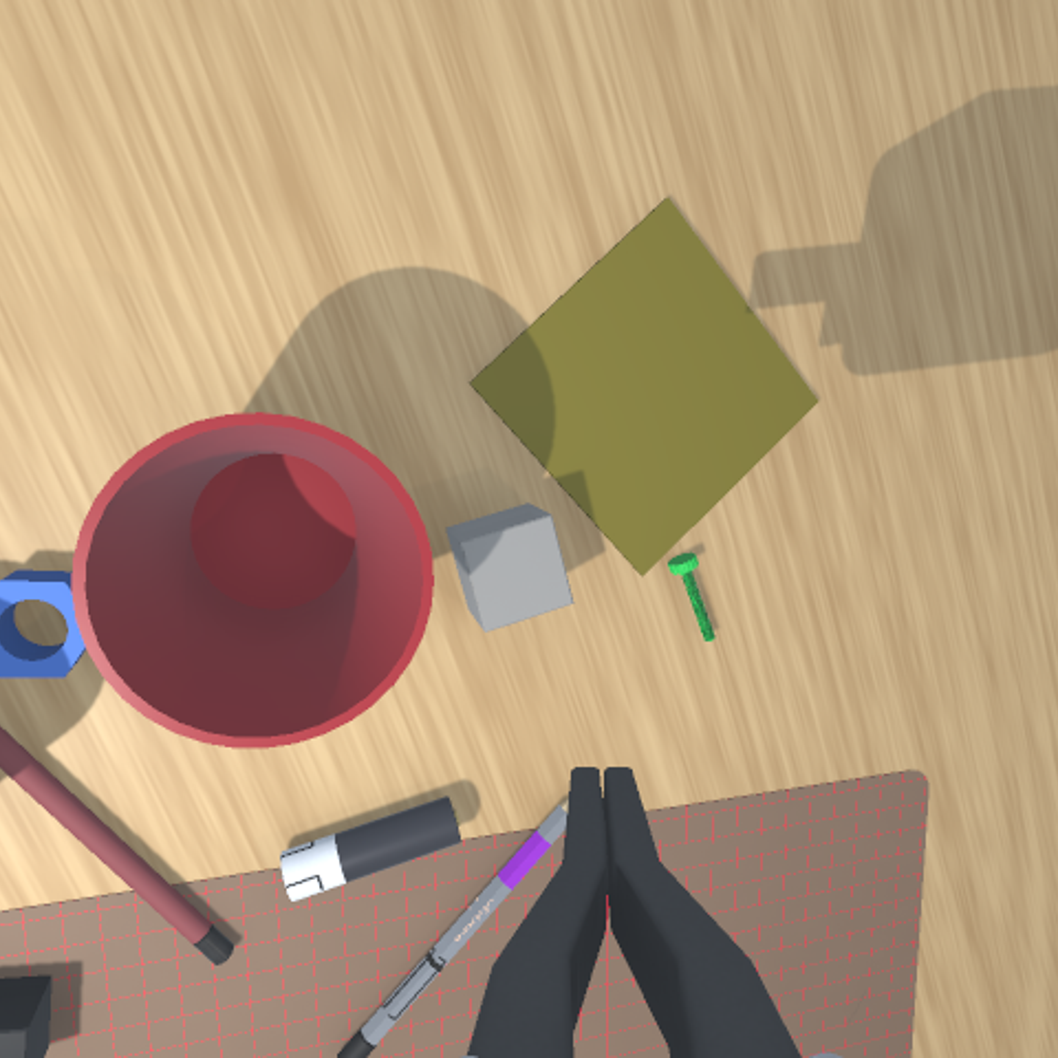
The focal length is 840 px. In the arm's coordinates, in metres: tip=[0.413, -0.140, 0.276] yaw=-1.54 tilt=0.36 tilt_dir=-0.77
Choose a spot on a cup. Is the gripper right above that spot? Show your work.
Cup: at (252, 580)
Spot straight below the gripper: (437, 572)
Offset right in the picture ≈ -0.066 m
Offset up in the picture ≈ 0.002 m
Picture right, in the arm's axes = (cos(yaw), sin(yaw)) = (cos(-1.54), sin(-1.54)) = (0.031, -1.000)
Picture up, in the arm's axes = (-sin(yaw), cos(yaw)) = (1.000, 0.031)
Move = offset right · picture right + offset up · picture up = -0.066 · (0.031, -1.000) + 0.002 · (1.000, 0.031) = (0.000, 0.066) m
Goal = tip + move = (0.413, -0.140) + (0.000, 0.066) = (0.413, -0.074) m
Distance to move = √(0.000² + 0.066²) = 0.066 m
Lined up (within 0.02 m)? 0.066 ≥ 0.02, so no
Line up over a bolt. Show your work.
Bolt: at (686, 569)
Spot straight below the gripper: (437, 572)
Offset right in the picture ≈ 0.098 m
Offset up in the picture ≈ -0.003 m
Picture right, in the arm's axes = (cos(yaw), sin(yaw)) = (cos(-1.54), sin(-1.54)) = (0.031, -1.000)
Picture up, in the arm's axes = (-sin(yaw), cos(yaw)) = (1.000, 0.031)
Move = offset right · picture right + offset up · picture up = 0.098 · (0.031, -1.000) + (-0.003) · (1.000, 0.031) = (0.000, -0.098) m
Goal = tip + move = (0.413, -0.140) + (0.000, -0.098) = (0.413, -0.238) m
Distance to move = √(0.000² + (-0.098)²) = 0.098 m
Lined up before moving (within 0.02 m)? 0.098 ≥ 0.02, so no
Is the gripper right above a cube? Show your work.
Cube: at (510, 565)
Spot straight below the gripper: (437, 572)
Offset right in the picture ≈ 0.021 m
Offset up in the picture ≈ 0.008 m
Picture right, in the arm's axes = (cos(yaw), sin(yaw)) = (cos(-1.54), sin(-1.54)) = (0.031, -1.000)
Picture up, in the arm's axes = (-sin(yaw), cos(yaw)) = (1.000, 0.031)
Move = offset right · picture right + offset up · picture up = 0.021 · (0.031, -1.000) + 0.008 · (1.000, 0.031) = (0.009, -0.021) m
Goal = tip + move = (0.413, -0.140) + (0.009, -0.021) = (0.422, -0.161) m
Distance to move = √(0.009² + (-0.021)²) = 0.023 m
Lined up (within 0.02 m)? 0.023 ≥ 0.02, so no
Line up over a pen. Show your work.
Pen: at (93, 834)
Spot straight below the gripper: (437, 572)
Offset right in the picture ≈ -0.123 m
Offset up in the picture ≈ -0.084 m
Picture right, in the arm's axes = (cos(yaw), sin(yaw)) = (cos(-1.54), sin(-1.54)) = (0.031, -1.000)
Picture up, in the arm's axes = (-sin(yaw), cos(yaw)) = (1.000, 0.031)
Move = offset right · picture right + offset up · picture up = -0.123 · (0.031, -1.000) + (-0.084) · (1.000, 0.031) = (-0.088, 0.120) m
Goal = tip + move = (0.413, -0.140) + (-0.088, 0.120) = (0.325, -0.020) m
Distance to move = √((-0.088)² + 0.120²) = 0.149 m
Lined up before moving (within 0.02 m)? 0.149 ≥ 0.02, so no
